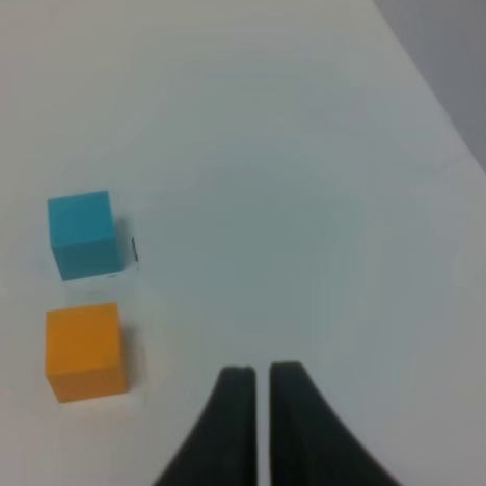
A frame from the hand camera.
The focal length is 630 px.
How far to the left or right of where the gripper is pointing is the matte blue cube located at x=82, y=228?
A: 92 mm to the left
B: 92 mm to the right
Answer:
A
How far should you strafe to line up with the orange cube located at x=84, y=367?
A: 80 mm to the right
B: 80 mm to the left
Answer:
B
camera to the orange cube located at x=84, y=367 distance pls
A: 349 mm
B: 557 mm
C: 219 mm
D: 137 mm
Answer:
A
